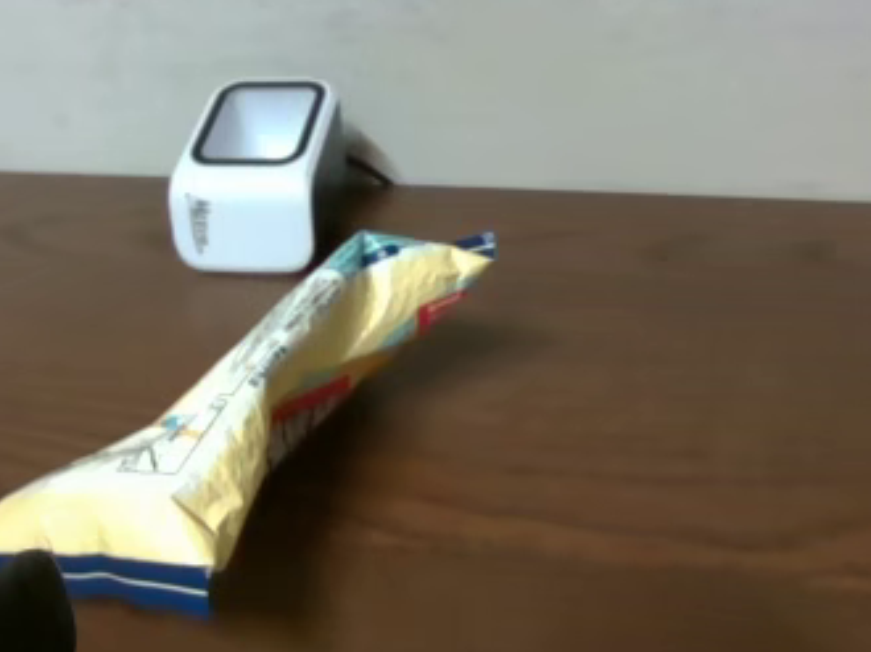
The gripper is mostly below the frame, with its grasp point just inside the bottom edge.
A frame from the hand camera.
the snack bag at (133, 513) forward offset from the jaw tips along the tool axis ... 148 mm
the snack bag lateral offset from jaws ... Left 115 mm
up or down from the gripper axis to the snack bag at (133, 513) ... Down
